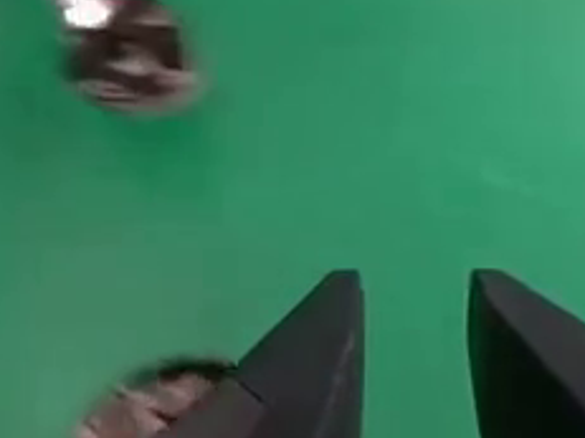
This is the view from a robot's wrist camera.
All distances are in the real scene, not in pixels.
Input: How much distance lies between the spot at (462, 363) and the spot at (315, 277), point to point? A rough figure will do.
Output: 6 centimetres
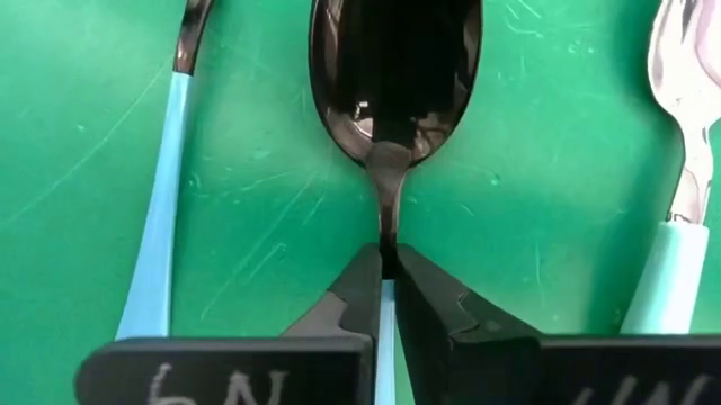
Input: How much distance lies between the spot at (288, 164) and the spot at (219, 81), point to point? A rough figure will do.
Output: 3 centimetres
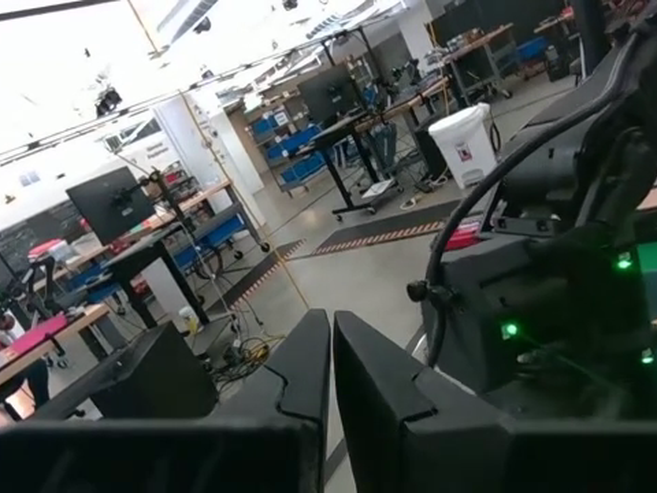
Input: How much distance lies between the spot at (273, 32) and the spot at (424, 416), point to point? A rough figure will do.
Output: 596 centimetres
